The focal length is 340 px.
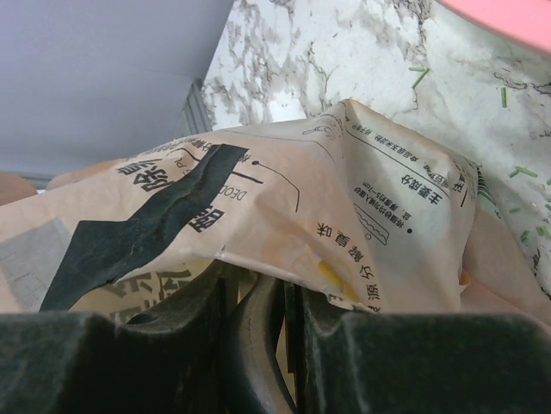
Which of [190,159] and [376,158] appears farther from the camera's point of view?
[376,158]

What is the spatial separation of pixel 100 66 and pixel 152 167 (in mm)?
561

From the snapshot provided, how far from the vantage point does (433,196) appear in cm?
13.4

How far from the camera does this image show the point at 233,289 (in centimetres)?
9.6

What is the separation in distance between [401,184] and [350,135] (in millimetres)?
37

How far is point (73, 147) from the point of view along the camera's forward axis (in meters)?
0.677

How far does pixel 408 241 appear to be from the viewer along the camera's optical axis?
13.2 centimetres

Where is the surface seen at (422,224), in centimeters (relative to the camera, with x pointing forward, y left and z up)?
(13.3, -5.7, -0.6)

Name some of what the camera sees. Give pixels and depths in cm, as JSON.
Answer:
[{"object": "printed paper", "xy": [344, 198], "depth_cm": 12.3}]

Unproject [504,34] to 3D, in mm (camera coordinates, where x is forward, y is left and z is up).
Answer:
(116, -79, 60)

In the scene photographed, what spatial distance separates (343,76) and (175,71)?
42.6 cm

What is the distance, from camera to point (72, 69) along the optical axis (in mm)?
562

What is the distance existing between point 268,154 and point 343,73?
0.710 feet

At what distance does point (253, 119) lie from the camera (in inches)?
17.30

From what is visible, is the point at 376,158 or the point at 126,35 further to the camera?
the point at 126,35

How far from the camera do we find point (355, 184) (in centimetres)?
15.0

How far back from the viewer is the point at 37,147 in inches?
25.61

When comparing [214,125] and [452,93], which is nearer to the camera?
[452,93]
